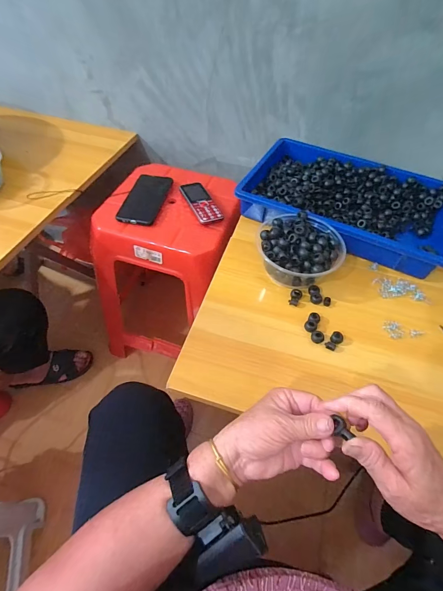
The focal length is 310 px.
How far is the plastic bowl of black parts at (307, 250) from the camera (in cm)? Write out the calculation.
Opposite edges: (258, 250), (346, 250)
True size across the view ≈ 13.9 cm
Size in the image = 346 - 258 = 88 px
Depth = focal length * true size / size in the image = 310 * 13.9 / 88 = 49.0 cm
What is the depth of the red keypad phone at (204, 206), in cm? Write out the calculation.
Opposite edges: (189, 183), (214, 223)
True size across the view ≈ 9.7 cm
Size in the image = sqrt((214 - 189)^2 + (223 - 183)^2) = 47 px
Depth = focal length * true size / size in the image = 310 * 9.7 / 47 = 64.0 cm
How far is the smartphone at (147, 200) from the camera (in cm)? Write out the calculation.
Opposite edges: (159, 176), (132, 224)
True size across the view ≈ 11.6 cm
Size in the image = sqrt((159 - 132)^2 + (224 - 176)^2) = 55 px
Depth = focal length * true size / size in the image = 310 * 11.6 / 55 = 65.4 cm
